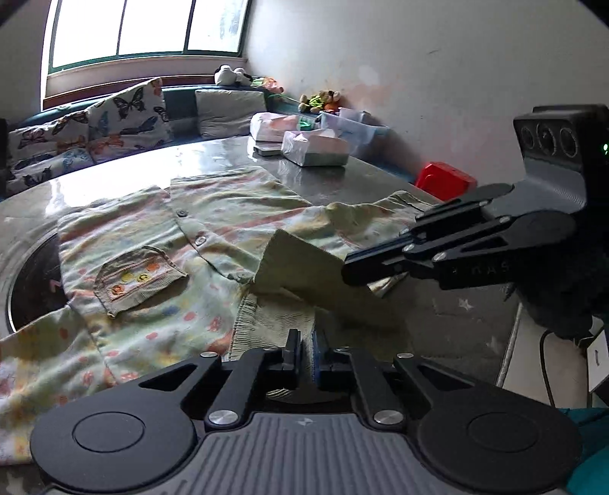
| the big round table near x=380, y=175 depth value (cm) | 58.5 |
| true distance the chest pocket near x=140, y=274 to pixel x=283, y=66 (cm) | 264.3 |
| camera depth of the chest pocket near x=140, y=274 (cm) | 22.9 |
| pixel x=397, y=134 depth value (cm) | 172.3 |
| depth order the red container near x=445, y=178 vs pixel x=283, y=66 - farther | pixel x=283, y=66 |
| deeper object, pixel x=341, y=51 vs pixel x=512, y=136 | pixel x=341, y=51 |
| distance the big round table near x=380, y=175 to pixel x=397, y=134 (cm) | 142.1 |
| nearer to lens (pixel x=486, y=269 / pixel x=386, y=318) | pixel x=486, y=269 |
